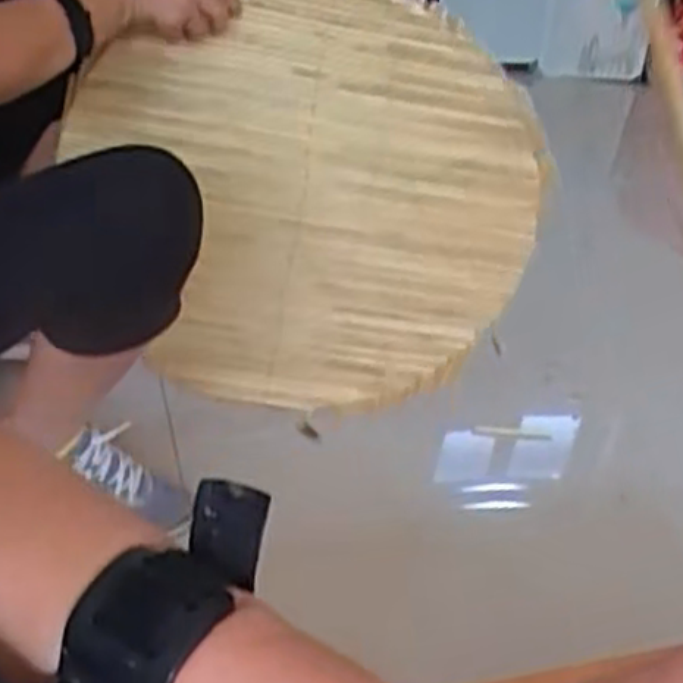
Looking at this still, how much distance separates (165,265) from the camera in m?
0.89

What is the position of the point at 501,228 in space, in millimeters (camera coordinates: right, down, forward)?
(175, -124, 1141)

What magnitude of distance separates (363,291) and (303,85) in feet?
0.88

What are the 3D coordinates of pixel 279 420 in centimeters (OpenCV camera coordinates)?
(-7.6, 9.8, 128.1)

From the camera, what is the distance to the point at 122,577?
0.930 feet

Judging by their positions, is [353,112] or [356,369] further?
[356,369]

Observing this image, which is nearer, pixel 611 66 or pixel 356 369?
pixel 356 369

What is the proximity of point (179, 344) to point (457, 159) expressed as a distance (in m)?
0.40

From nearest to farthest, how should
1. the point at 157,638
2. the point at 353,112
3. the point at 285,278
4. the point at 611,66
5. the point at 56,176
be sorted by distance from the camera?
the point at 157,638 < the point at 56,176 < the point at 353,112 < the point at 285,278 < the point at 611,66

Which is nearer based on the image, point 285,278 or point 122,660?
point 122,660

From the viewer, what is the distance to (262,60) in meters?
0.98

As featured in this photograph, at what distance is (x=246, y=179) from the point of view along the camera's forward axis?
108.0cm

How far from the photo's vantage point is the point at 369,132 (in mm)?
1054

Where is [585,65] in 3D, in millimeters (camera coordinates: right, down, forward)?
(623, -708, 2681)

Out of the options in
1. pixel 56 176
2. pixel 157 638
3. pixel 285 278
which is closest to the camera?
pixel 157 638

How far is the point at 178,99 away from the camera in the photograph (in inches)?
39.41

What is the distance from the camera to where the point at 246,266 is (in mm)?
1158

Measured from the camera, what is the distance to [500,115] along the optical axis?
1059 millimetres

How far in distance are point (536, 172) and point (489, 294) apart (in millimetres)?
157

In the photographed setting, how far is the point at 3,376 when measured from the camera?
3.060 feet

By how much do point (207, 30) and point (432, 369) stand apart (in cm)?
48.7

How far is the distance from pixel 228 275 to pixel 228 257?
2.6cm

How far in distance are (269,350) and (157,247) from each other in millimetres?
362
